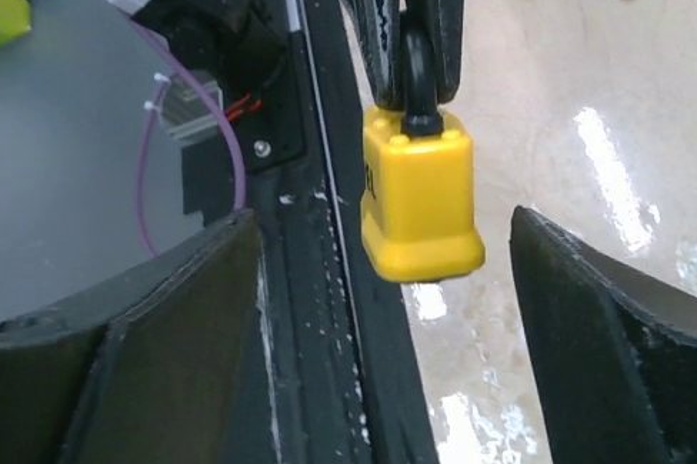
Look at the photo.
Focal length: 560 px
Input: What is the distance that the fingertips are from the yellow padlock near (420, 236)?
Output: 1.8cm.
